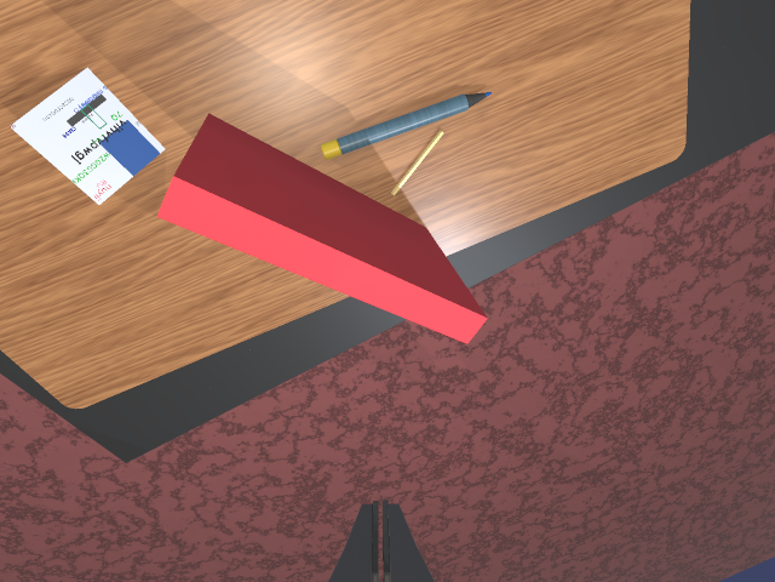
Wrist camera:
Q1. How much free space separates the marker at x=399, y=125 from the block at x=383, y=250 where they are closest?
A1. Around 13 mm

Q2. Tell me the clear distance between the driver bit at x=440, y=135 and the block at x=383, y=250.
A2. Around 13 mm

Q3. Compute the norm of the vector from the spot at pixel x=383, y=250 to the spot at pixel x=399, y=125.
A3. Around 124 mm

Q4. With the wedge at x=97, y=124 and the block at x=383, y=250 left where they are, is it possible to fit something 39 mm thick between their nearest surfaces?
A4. No

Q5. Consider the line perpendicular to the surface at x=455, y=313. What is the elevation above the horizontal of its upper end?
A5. Around 89°

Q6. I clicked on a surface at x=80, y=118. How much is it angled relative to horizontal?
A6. Around 25°

